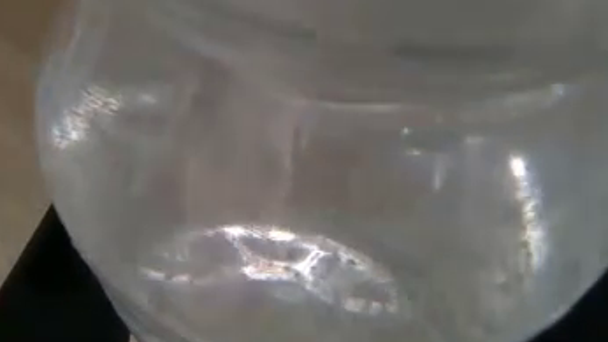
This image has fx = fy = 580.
distance the spot at (36, 190) to the spot at (9, 93) (centimetres): 8.0
the spot at (25, 92) camera distance (centimetres): 40.7
distance from camera to the spot at (9, 93) (centimetres): 40.0
viewer distance to the spot at (39, 193) (centimetres): 38.2
camera depth of the spot at (36, 190) (centimetres): 38.2
